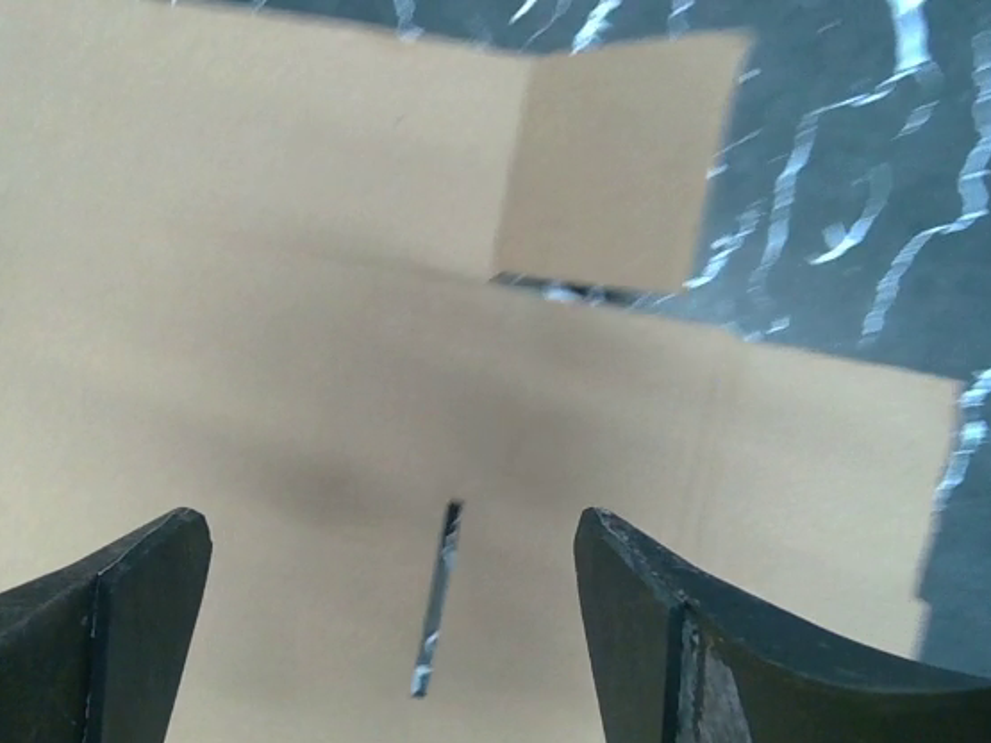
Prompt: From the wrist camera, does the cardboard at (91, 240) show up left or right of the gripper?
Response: Left.

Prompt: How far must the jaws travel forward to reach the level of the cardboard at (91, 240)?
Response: 104 millimetres.

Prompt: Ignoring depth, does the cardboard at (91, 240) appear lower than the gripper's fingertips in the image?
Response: No.

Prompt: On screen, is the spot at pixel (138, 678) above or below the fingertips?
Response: Below.

